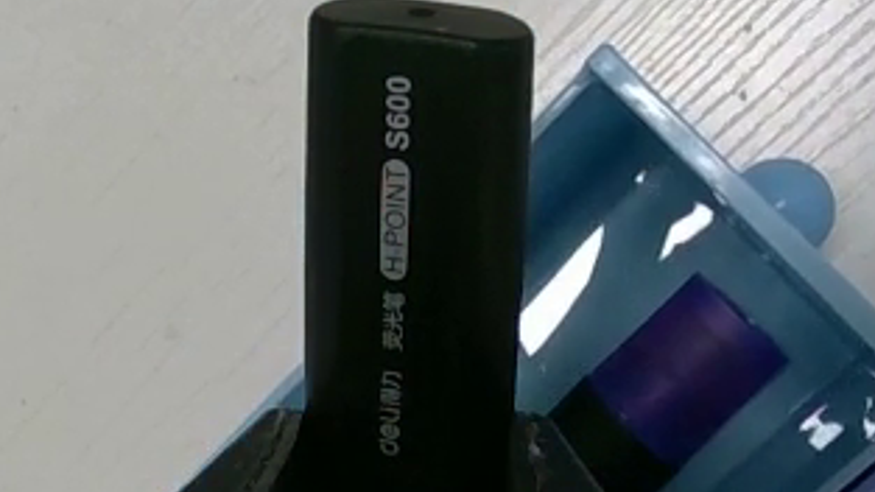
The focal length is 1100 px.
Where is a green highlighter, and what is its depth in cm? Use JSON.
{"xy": [417, 85], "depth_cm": 11.2}
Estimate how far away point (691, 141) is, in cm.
16.5
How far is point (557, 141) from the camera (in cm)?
18.7
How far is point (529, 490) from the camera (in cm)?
11.6
